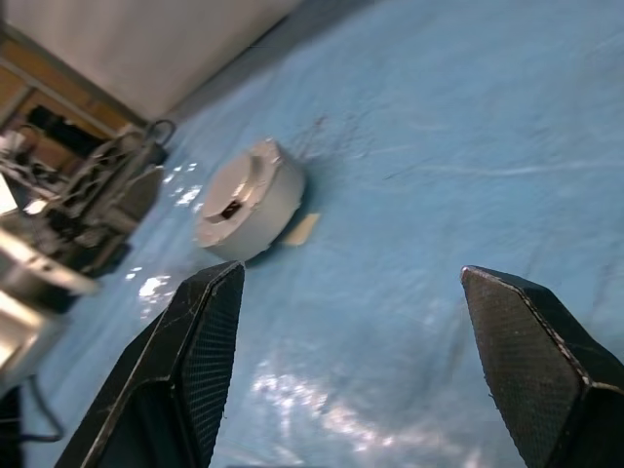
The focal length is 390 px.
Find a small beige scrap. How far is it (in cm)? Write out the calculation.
Pixel: (301, 229)
Opposite edges: (289, 245), (319, 215)
Apparent span = sqrt((319 - 289)**2 + (245 - 215)**2) = 42 px
True span ~ 2.9 cm
Depth = focal length * true span / apparent span = 390 * 2.9 / 42 = 26.9 cm
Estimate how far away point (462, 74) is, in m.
0.23
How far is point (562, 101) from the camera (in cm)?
16.9
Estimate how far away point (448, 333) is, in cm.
14.8
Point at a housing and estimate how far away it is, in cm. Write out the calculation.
Pixel: (248, 201)
Opposite edges: (212, 253), (286, 151)
Apparent span = sqrt((286 - 212)**2 + (253 - 151)**2) = 126 px
True span ~ 8.9 cm
Depth = focal length * true span / apparent span = 390 * 8.9 / 126 = 27.5 cm
